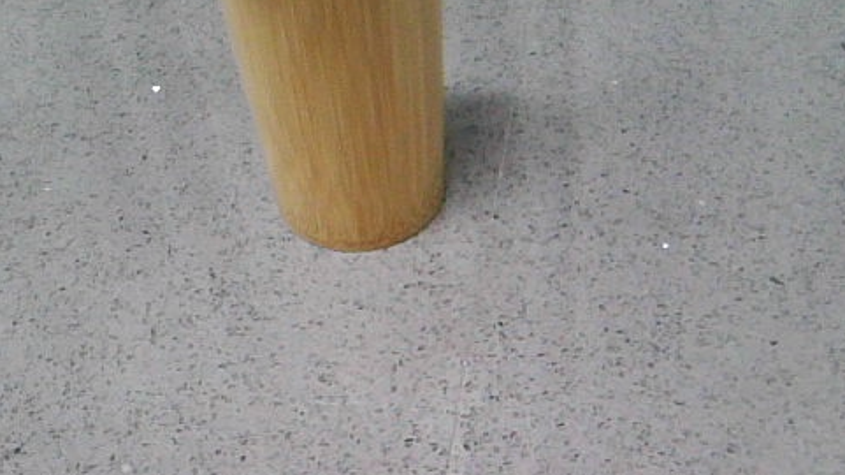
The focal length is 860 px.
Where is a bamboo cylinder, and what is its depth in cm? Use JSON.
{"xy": [334, 30], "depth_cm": 29.7}
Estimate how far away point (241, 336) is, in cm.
36.2
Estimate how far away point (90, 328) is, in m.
0.37
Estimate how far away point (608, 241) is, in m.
0.38
